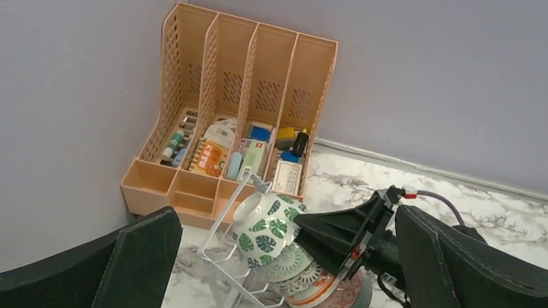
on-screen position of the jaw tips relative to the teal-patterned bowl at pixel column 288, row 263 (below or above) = above
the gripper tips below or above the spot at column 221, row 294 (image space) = above
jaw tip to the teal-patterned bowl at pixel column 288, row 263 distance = 14 inches
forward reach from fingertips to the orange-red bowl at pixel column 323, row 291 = 5 inches
